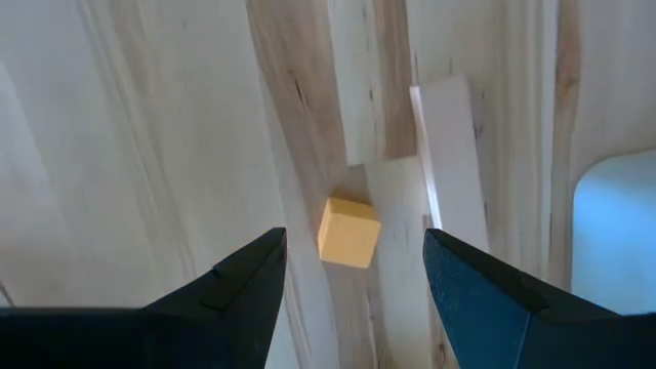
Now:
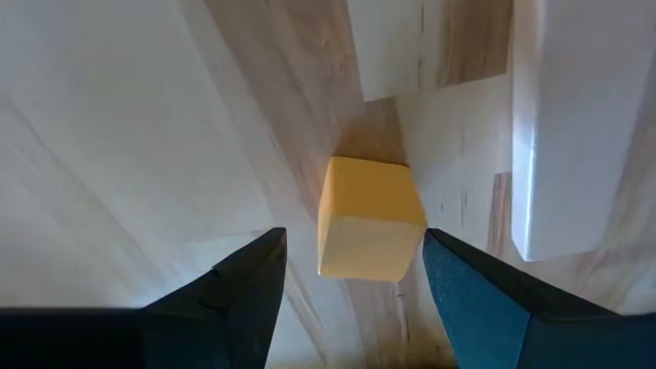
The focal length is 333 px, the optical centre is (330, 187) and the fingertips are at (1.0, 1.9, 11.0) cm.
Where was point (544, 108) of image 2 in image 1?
[437, 165]
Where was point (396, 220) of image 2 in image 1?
[366, 219]
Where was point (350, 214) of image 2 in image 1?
[341, 212]
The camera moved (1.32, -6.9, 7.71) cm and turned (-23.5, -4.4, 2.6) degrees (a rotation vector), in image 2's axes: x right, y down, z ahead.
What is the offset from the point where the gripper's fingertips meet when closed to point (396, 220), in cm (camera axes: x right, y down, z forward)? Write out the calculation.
Same point in image 1: (366, 219)
Lens distortion: small
With the camera's turn undone = (366, 219) rotated by (23.5, 4.4, -2.6) degrees = (393, 76)
Shift in y = 76 - 220 = -144 px
Pixels from centre = 76 - 187 = -111 px
Depth = (focal length * move down - pixels from centre * move ahead) / shift = (333 * (-6.9) - (-111) * 7.71) / (-144) = (-2297.7 - (-855.81)) / (-144) = -1441.89 / (-144) = 10.0 cm
Right of the camera = (x - centre x) * depth / focal length = (396 - 330) * 10.0 / 333 = 2.0 cm
Down from the camera = (y - centre y) * depth / focal length = (220 - 187) * 10.0 / 333 = 1.0 cm
Offset = (right, down, depth) - fingertips = (2.0, 1.0, 10.0) - (1.0, 1.9, 11.0) = (1.0, -0.9, -1.0) cm
Between the fingers? maybe
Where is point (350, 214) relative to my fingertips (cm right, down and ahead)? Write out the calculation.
Same point in image 1: (341, 212)
Lens distortion: small
With the camera's turn undone = (341, 212) rotated by (23.5, 4.4, -2.6) degrees = (366, 70)
Shift in y = 70 - 214 = -144 px
Pixels from centre = 70 - 187 = -117 px
Depth = (focal length * move down - pixels from centre * move ahead) / shift = (333 * (-6.9) - (-117) * 7.71) / (-144) = (-2297.7 - (-902.07)) / (-144) = -1395.63 / (-144) = 9.7 cm
Right of the camera = (x - centre x) * depth / focal length = (350 - 330) * 9.7 / 333 = 0.6 cm
Down from the camera = (y - centre y) * depth / focal length = (214 - 187) * 9.7 / 333 = 0.8 cm
Offset = (right, down, depth) - fingertips = (0.6, 0.8, 9.7) - (1.0, 1.9, 11.0) = (-0.4, -1.1, -1.3) cm
Between the fingers? maybe
